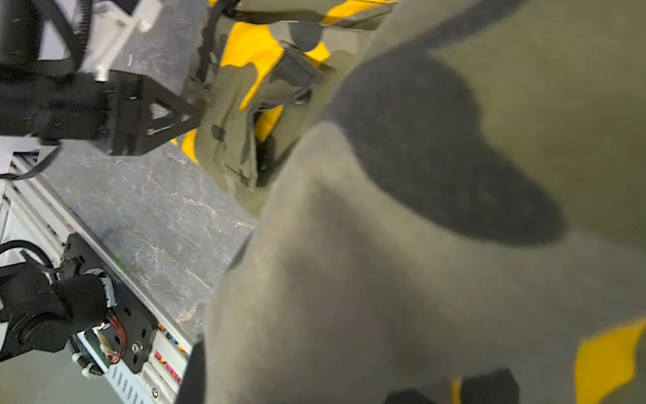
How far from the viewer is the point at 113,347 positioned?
0.52 m

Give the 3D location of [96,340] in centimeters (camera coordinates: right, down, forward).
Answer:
(-28.8, 16.5, 52.5)

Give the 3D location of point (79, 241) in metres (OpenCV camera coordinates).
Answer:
(-0.332, 0.054, 0.543)

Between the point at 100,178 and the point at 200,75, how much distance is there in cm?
23.3

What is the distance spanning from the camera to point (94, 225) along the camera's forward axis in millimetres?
539

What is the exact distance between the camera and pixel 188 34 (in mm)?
445

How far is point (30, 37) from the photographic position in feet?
0.77

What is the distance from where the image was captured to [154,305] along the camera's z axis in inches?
19.62

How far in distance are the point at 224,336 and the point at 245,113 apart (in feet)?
1.00

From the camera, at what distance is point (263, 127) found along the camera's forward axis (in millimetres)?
378

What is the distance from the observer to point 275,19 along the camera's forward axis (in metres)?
0.38

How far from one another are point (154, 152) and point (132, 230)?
99 millimetres

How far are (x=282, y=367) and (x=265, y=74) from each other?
31.1cm

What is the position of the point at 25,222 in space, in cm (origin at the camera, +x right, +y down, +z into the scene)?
(-48.3, 3.7, 62.2)

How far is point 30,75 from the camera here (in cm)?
25.7

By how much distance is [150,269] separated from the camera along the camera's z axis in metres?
0.49
